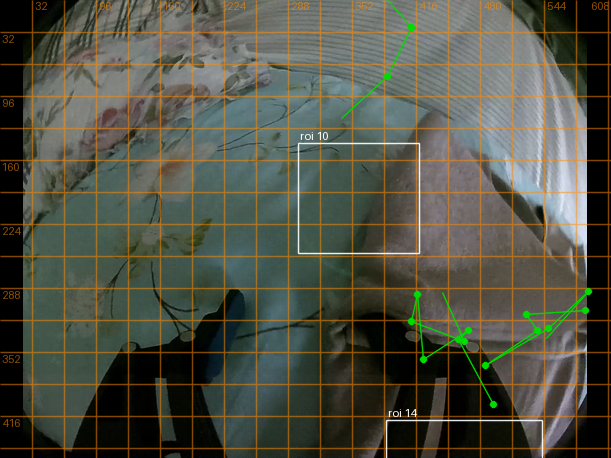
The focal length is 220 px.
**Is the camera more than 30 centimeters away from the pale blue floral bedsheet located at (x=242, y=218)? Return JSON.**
{"value": false}

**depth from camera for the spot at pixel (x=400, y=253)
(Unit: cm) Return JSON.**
{"value_cm": 10.9}

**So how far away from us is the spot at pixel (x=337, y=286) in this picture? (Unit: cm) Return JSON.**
{"value_cm": 12.5}

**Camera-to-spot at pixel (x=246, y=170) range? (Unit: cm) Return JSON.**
{"value_cm": 17.8}

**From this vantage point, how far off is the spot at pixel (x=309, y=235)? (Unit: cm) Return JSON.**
{"value_cm": 14.4}

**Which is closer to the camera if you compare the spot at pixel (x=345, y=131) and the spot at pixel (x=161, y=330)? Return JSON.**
{"value": "spot at pixel (x=161, y=330)"}

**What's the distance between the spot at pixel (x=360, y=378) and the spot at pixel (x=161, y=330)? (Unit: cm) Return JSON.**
{"value_cm": 11.4}

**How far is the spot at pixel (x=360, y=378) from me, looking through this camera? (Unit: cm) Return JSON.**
{"value_cm": 9.2}

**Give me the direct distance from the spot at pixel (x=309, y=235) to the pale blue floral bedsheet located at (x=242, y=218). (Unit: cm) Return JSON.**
{"value_cm": 4.9}

